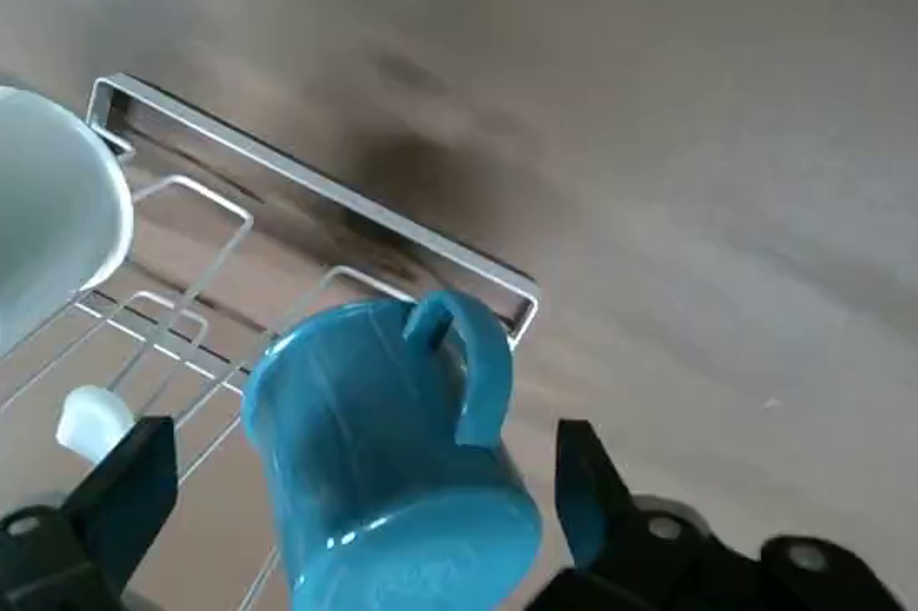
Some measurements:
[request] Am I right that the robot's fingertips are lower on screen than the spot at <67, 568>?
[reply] No
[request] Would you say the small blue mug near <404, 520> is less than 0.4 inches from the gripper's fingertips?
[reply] No
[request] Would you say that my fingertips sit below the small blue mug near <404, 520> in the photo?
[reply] No
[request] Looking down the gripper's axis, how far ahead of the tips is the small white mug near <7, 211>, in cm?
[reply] 2.2 centimeters
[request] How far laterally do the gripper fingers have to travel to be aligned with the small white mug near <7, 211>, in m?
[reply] Left: 0.098 meters
